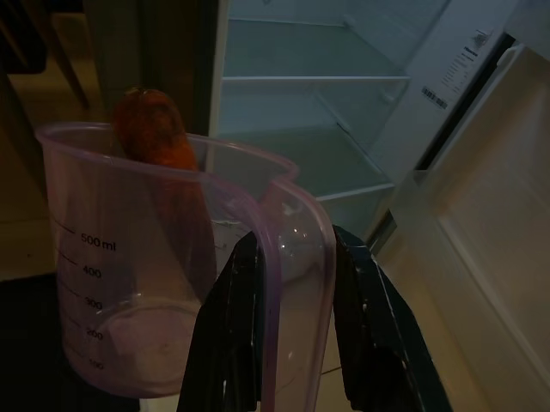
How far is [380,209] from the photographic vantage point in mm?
783

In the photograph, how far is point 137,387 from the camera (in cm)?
13.6

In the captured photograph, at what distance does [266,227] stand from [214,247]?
40mm

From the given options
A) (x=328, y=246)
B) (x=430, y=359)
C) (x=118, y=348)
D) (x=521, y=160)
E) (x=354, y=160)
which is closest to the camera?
(x=430, y=359)

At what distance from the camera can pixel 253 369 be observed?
0.066 meters

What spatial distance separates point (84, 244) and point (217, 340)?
0.250ft

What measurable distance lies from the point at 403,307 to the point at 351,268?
0.014 meters

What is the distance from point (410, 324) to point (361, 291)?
1.1 centimetres

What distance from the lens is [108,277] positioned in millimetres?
125

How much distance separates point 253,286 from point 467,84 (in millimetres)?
615

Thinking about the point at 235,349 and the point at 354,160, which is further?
the point at 354,160

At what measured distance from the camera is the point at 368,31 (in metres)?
0.747

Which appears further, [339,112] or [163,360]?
[339,112]

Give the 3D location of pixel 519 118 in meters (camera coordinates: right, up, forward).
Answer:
(0.327, 0.117, 0.471)

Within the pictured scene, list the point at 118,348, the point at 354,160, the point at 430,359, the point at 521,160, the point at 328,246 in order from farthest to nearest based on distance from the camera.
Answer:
the point at 354,160, the point at 521,160, the point at 118,348, the point at 328,246, the point at 430,359

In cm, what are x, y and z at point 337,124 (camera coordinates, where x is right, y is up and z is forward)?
(14.7, 20.2, 86.7)

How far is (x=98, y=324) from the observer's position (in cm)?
13.0

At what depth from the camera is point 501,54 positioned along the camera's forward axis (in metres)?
0.510

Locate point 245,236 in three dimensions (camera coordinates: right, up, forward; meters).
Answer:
(-0.008, -0.008, 0.092)

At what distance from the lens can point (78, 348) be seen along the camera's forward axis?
13.4 cm

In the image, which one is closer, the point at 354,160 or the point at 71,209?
the point at 71,209

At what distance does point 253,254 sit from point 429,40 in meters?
0.681

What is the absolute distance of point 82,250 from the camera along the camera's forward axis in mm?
120
